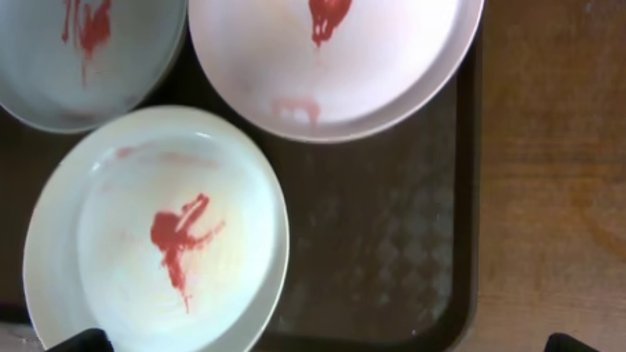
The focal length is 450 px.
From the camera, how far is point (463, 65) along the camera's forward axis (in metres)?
0.285

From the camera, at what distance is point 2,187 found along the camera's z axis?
356mm

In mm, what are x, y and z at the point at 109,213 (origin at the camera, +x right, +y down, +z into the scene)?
(-143, 26, 317)

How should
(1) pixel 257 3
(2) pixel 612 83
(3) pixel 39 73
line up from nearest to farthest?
(2) pixel 612 83
(1) pixel 257 3
(3) pixel 39 73

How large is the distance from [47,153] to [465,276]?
1.046 ft

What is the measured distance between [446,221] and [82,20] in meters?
0.306

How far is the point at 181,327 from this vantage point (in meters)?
0.290

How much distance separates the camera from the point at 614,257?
24.9 centimetres

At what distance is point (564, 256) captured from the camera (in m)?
0.255

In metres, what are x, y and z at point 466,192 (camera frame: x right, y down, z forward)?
(0.095, 0.010, 0.272)

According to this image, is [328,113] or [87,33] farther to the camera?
[87,33]

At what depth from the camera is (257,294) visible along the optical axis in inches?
10.96

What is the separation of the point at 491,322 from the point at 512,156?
0.100 meters

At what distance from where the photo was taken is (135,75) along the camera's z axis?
33.3 centimetres

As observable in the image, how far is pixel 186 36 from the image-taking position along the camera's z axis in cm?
33.3

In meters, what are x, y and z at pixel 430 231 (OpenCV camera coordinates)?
(0.073, 0.034, 0.274)

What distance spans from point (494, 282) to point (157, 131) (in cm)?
23.8

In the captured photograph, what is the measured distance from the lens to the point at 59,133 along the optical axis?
35.0cm

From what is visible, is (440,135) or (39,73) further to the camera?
(39,73)

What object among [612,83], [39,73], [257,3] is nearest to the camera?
[612,83]

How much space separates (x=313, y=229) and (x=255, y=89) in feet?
0.338

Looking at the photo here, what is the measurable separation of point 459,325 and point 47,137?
1.083 ft
